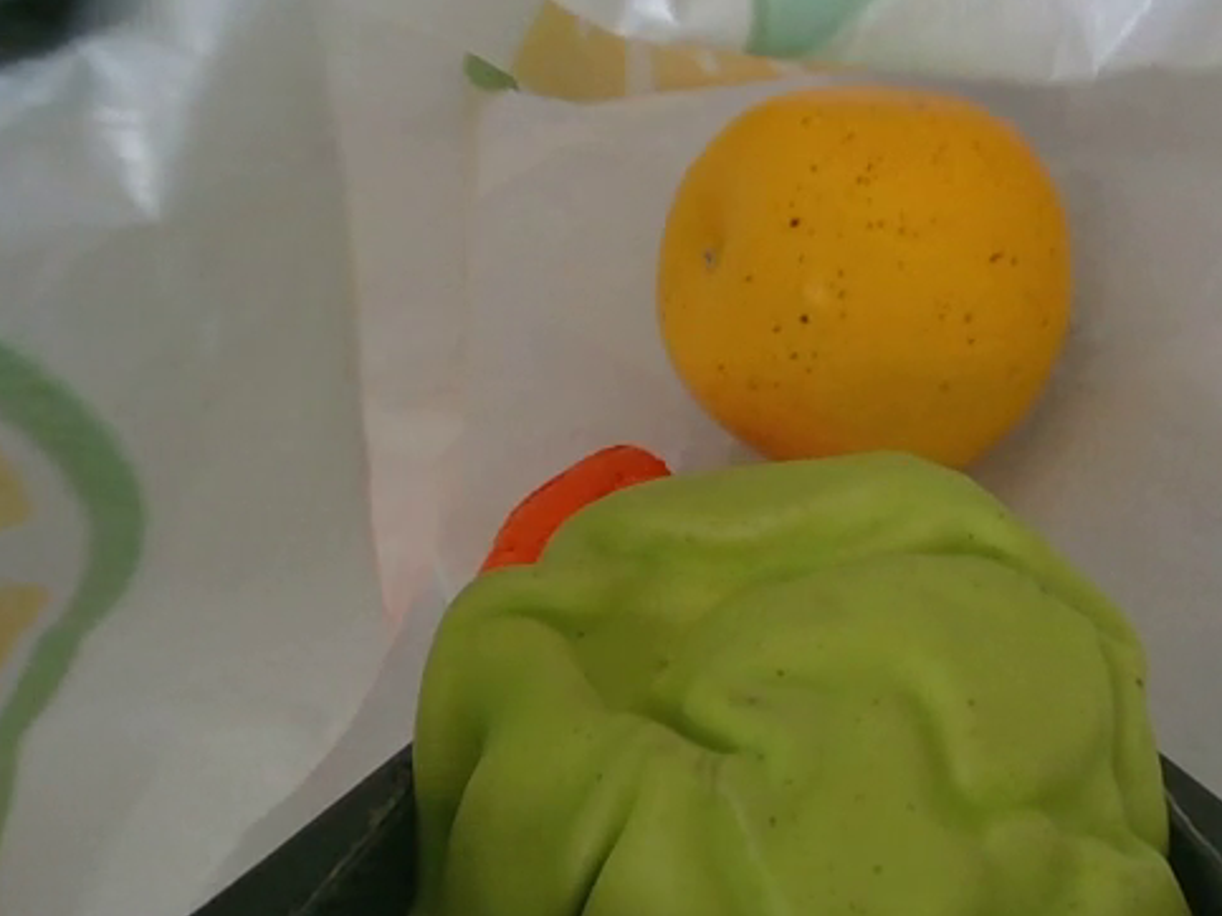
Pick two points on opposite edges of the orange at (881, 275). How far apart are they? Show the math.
Real size ≈ 7.3 cm
Edge pixels: (661, 264), (1068, 286)
Apparent size = sqrt((1068 - 661)^2 + (286 - 264)^2) = 408 px
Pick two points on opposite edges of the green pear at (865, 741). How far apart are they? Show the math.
Real size ≈ 5.8 cm
Edge pixels: (416, 741), (1152, 741)
Apparent size = 1152 - 416 = 736 px
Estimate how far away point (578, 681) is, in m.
0.076
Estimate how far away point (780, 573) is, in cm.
8.4
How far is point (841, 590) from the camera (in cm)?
7.7
